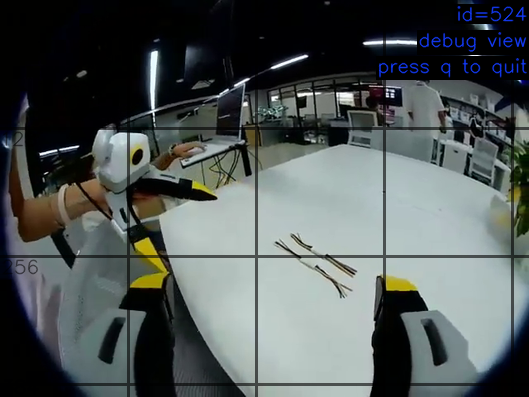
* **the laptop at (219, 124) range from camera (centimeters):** 83.1
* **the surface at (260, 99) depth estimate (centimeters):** 530.3
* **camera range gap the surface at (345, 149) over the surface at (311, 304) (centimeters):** 79.2
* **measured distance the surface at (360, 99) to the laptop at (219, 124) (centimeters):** 491.1
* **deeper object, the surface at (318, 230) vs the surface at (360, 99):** surface at (360, 99)
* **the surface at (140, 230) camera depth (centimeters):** 16.1
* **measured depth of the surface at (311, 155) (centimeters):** 95.4
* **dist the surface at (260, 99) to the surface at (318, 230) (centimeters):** 609.4
